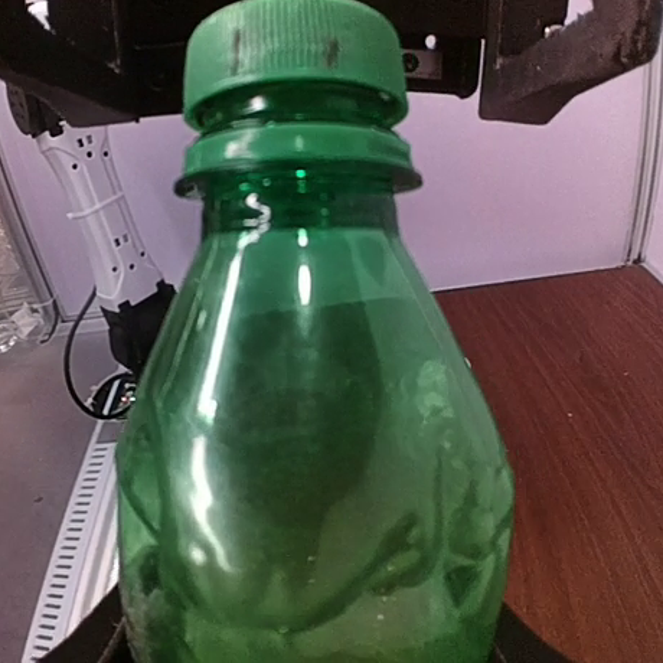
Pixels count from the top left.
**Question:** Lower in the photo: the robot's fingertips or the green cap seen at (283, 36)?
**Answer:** The robot's fingertips are lower in the photo.

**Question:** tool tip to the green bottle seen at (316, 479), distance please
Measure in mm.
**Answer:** It measures 55 mm.

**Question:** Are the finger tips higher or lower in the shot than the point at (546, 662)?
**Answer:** In the shot, the finger tips appear higher than the point at (546, 662).

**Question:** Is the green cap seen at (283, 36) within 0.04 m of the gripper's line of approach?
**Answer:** No

